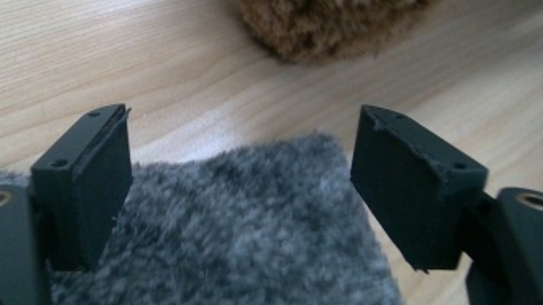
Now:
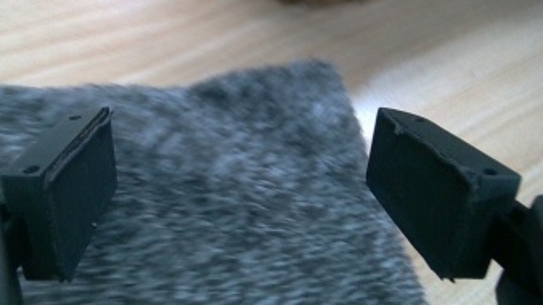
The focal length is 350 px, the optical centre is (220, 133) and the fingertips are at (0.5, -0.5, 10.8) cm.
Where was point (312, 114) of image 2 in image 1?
[319, 190]
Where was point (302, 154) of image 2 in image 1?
[312, 229]
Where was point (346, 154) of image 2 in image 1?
[350, 227]
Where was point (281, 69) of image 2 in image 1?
[288, 145]
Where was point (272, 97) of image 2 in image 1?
[281, 173]
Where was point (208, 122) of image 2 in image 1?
[223, 200]
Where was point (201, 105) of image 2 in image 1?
[216, 182]
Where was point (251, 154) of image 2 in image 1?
[265, 231]
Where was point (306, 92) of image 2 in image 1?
[312, 168]
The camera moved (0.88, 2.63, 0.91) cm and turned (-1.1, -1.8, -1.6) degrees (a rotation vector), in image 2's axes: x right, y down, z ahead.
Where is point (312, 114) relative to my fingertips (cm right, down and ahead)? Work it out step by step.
Match in image 1: (319, 190)
Lens distortion: small
With the camera's turn undone = (319, 190) rotated by (1.1, 1.8, 1.6) degrees = (329, 187)
Shift in y = 187 − 114 = 73 px
Pixels from centre = 187 − 133 = 54 px
Depth = (focal length × move down − pixels from centre × move ahead) / shift = (350 × 2.63 − 54 × 0.91) / 73 = (920.5 − 49.14) / 73 = 871.36 / 73 = 11.9 cm
Right of the camera = (x − centre x) × depth / focal length = (312 − 220) × 11.9 / 350 = 3.1 cm
Down from the camera = (y − centre y) × depth / focal length = (114 − 133) × 11.9 / 350 = -0.6 cm
Offset = (right, down, depth) − fingertips = (3.1, -0.6, 11.9) − (0.5, -0.5, 10.8) = (2.6, -0.1, 1.1) cm
Is that point where the fingertips would close? maybe
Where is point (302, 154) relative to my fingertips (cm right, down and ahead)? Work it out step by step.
Match in image 1: (312, 229)
Lens distortion: small
With the camera's turn undone = (312, 229) rotated by (1.1, 1.8, 1.6) degrees = (321, 225)
Shift in y = 225 − 154 = 71 px
Pixels from centre = 225 − 133 = 92 px
Depth = (focal length × move down − pixels from centre × move ahead) / shift = (350 × 2.63 − 92 × 0.91) / 71 = (920.5 − 83.72) / 71 = 836.78 / 71 = 11.8 cm
Right of the camera = (x − centre x) × depth / focal length = (302 − 220) × 11.8 / 350 = 2.8 cm
Down from the camera = (y − centre y) × depth / focal length = (154 − 133) × 11.8 / 350 = 0.7 cm
Offset = (right, down, depth) − fingertips = (2.8, 0.7, 11.8) − (0.5, -0.5, 10.8) = (2.3, 1.2, 1.0) cm
Is that point where the fingertips would close? maybe
